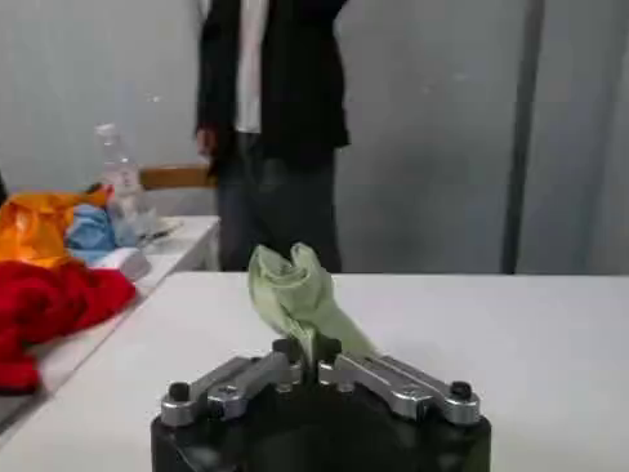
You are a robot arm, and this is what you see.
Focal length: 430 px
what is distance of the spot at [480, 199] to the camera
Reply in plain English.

The spot at [480, 199] sits about 1.82 m away.

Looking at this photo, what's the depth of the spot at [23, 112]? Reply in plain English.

Close to 1.94 m.

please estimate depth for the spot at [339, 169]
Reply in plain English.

About 1.84 m.

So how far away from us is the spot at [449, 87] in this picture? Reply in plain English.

Depth: 1.69 m.

